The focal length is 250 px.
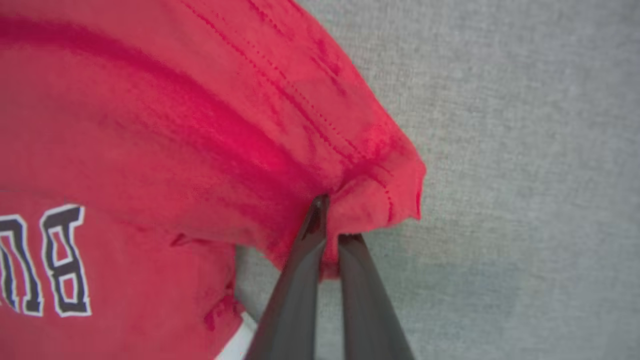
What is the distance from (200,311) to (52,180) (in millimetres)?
85

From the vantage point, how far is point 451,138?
3.77 inches

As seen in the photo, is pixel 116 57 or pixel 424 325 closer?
pixel 116 57

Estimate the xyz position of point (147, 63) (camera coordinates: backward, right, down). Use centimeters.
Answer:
(-8.9, -6.4, -4.3)

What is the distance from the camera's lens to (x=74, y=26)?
0.281 ft

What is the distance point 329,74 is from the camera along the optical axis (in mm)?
89

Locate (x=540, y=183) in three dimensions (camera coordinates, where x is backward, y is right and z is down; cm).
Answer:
(-9.8, 9.2, 0.2)

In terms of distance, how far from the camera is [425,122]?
95 millimetres

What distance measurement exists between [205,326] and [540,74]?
176mm

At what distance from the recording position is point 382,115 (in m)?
0.09

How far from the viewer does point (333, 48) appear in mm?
89

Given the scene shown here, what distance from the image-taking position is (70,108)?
0.09 metres

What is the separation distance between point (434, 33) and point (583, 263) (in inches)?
4.79

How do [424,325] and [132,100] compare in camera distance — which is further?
[424,325]

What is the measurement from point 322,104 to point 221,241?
69mm

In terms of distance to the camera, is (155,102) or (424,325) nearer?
(155,102)

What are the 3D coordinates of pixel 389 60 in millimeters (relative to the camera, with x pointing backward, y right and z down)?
(-92, 27, -45)

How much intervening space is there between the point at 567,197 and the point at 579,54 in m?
0.06

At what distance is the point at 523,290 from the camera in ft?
0.35

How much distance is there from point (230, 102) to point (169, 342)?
116 millimetres

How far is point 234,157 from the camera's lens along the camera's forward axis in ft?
0.31
